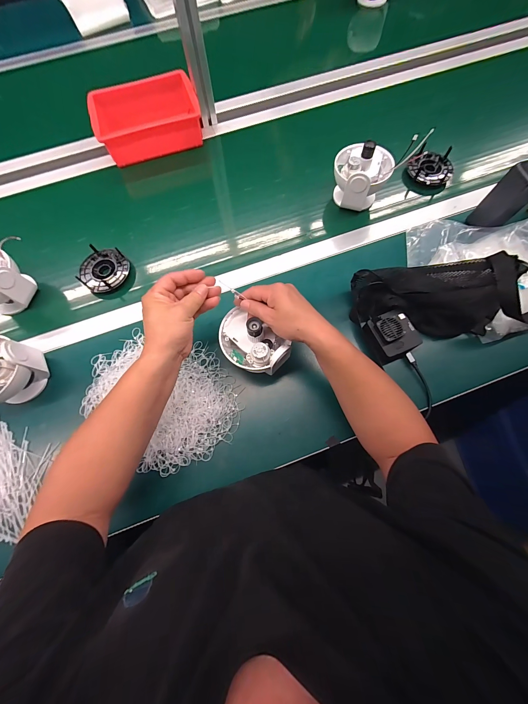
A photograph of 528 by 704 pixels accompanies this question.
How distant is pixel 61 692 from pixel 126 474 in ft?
0.631

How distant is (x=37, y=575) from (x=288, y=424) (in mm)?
345

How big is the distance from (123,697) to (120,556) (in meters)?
0.162

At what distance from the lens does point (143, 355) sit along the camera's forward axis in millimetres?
342

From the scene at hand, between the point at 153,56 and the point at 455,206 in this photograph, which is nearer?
the point at 455,206

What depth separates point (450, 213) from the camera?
549 millimetres

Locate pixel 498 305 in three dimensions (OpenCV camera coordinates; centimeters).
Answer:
(38.3, -7.6, 42.9)

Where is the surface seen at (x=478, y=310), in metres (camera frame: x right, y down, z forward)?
(0.366, -0.070, 0.449)

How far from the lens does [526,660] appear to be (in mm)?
153

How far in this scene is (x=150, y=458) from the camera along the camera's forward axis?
1.423 feet

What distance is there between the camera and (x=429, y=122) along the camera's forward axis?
698 mm

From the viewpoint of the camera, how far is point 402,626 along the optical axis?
0.171 m

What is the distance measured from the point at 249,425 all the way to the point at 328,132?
31.42 inches

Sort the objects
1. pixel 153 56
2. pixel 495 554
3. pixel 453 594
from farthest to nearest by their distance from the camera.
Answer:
pixel 153 56
pixel 495 554
pixel 453 594

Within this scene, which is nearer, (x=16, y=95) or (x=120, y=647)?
(x=120, y=647)

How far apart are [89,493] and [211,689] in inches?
9.34

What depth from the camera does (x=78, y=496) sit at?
0.306 metres

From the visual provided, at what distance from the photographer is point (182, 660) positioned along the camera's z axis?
0.175m

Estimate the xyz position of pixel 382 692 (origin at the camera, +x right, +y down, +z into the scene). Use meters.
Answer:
(0.065, 0.187, 0.144)

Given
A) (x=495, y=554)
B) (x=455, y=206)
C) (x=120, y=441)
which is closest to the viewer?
(x=495, y=554)

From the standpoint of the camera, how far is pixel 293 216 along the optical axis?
599 millimetres

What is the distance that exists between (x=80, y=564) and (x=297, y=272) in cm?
53.8

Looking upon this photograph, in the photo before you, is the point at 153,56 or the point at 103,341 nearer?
the point at 103,341
